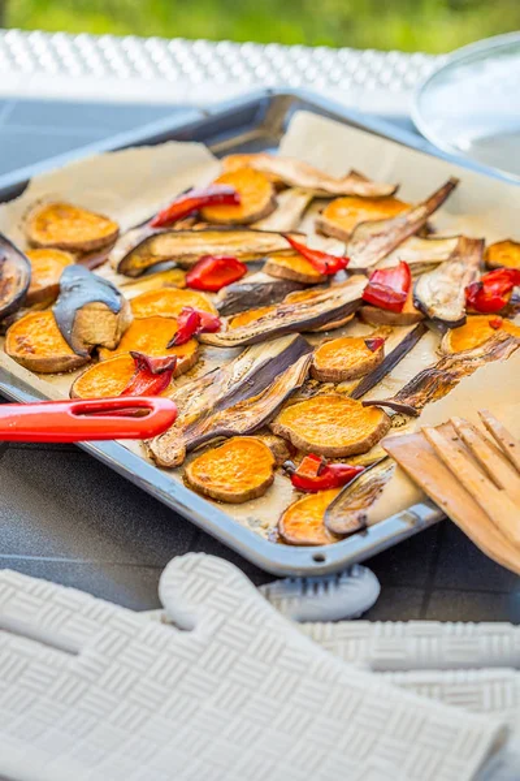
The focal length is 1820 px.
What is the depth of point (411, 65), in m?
1.452
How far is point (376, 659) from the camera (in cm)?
85.5
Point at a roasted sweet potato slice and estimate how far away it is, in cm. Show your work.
Location: (332, 426)
Edge pixels: (271, 424), (389, 427)
Span in pixels = sqrt((389 - 271)^2 + (427 - 424)^2) = 118 px
Physical span ≈ 6.3 cm
Distance = focal length * physical span / span in pixels = 1820 * 6.3 / 118 = 97.2 cm
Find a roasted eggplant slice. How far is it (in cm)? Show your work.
Location: (191, 247)
Edge pixels: (111, 254), (285, 240)
Span in pixels = sqrt((285 - 111)^2 + (254 - 240)^2) = 175 px
Physical span ≈ 11.0 cm
Distance = focal length * physical span / span in pixels = 1820 * 11.0 / 175 = 114.4 cm
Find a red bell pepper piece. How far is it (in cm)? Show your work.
Location: (195, 203)
Edge pixels: (150, 221), (234, 189)
Span in pixels = sqrt((234 - 150)^2 + (221 - 189)^2) = 90 px
Physical span ≈ 5.9 cm
Distance = focal length * physical span / span in pixels = 1820 * 5.9 / 90 = 119.3 cm
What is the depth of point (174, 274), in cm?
113.8
